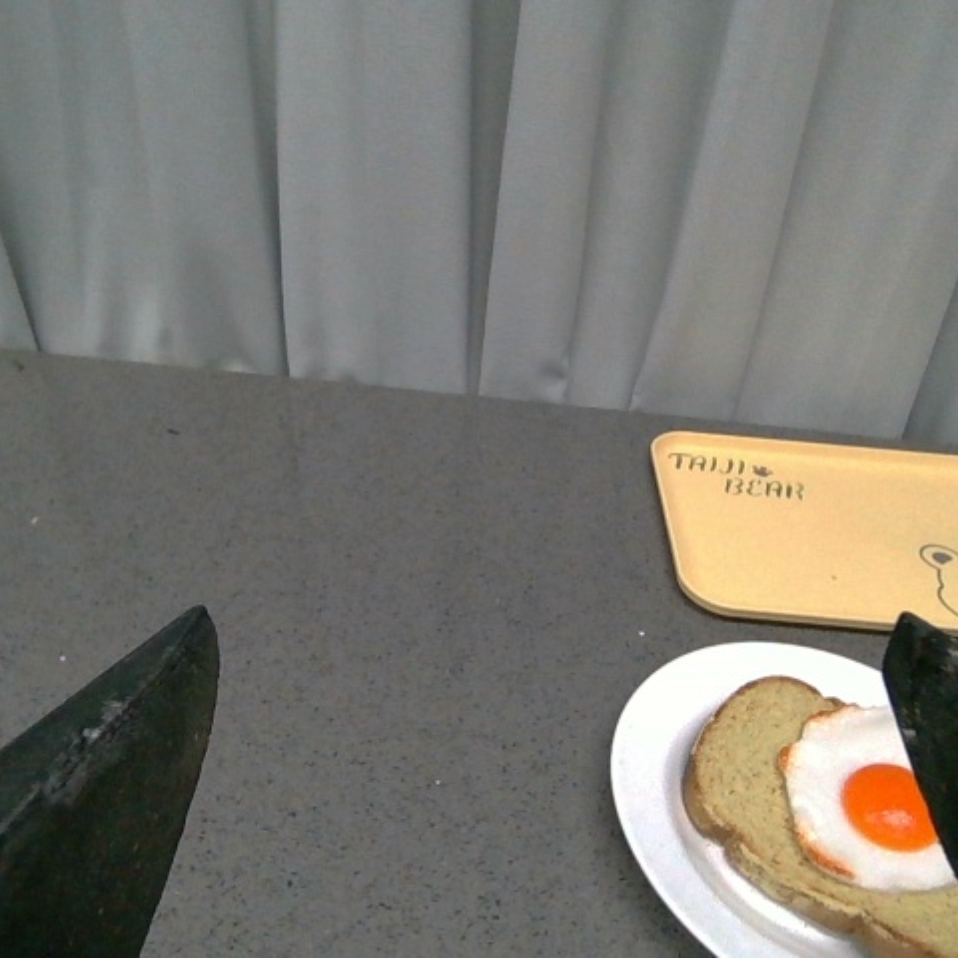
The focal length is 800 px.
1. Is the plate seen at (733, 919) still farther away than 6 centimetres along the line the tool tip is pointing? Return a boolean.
True
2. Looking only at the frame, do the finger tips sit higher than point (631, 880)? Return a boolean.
True
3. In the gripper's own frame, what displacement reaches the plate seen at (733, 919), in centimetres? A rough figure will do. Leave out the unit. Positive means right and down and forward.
10, 25, 12
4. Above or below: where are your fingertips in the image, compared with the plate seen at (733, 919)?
Above
